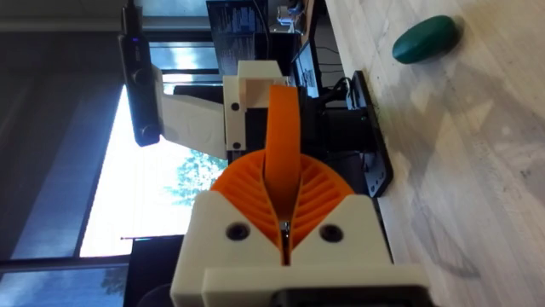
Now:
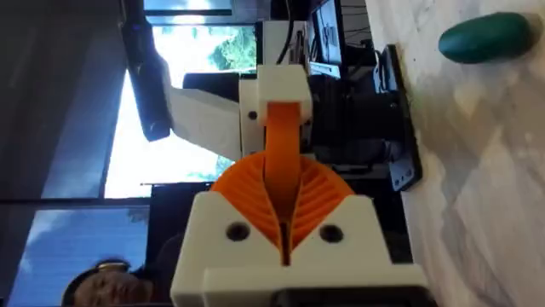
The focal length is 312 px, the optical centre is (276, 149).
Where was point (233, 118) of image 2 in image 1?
[218, 116]
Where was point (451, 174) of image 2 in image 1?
[416, 165]
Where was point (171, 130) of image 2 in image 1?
[161, 135]
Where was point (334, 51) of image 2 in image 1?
[312, 91]
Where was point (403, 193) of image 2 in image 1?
[379, 198]
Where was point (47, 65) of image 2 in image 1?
[33, 121]
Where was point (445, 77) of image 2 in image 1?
[402, 83]
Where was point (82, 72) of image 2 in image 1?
[68, 128]
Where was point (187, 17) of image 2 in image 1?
[176, 76]
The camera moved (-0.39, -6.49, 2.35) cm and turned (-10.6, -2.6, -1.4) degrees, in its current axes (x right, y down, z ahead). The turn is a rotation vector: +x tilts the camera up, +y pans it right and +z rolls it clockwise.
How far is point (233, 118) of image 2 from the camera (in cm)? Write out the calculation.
Same point in image 1: (218, 116)
Lens distortion: small
Without the rotation = (218, 116) rotated by (10.6, 2.6, 1.4) degrees = (232, 55)
Disparity in y = 55 - 118 = -63 px
Pixels from centre = 55 - 149 = -94 px
Depth = (focal length * move down - pixels from centre * move ahead) / disparity = (312 * (-6.49) - (-94) * 2.35) / (-63) = (-2024.88 - (-220.9)) / (-63) = -1803.98 / (-63) = 28.6 cm
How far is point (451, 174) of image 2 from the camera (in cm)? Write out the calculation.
Same point in image 1: (416, 165)
Lens distortion: small
Without the rotation = (416, 165) rotated by (10.6, 2.6, 1.4) degrees = (435, 110)
Disparity in y = 110 - 174 = -64 px
Pixels from centre = 110 - 149 = -39 px
Depth = (focal length * move down - pixels from centre * move ahead) / disparity = (312 * (-6.49) - (-39) * 2.35) / (-64) = (-2024.88 - (-91.65)) / (-64) = -1933.23 / (-64) = 30.2 cm
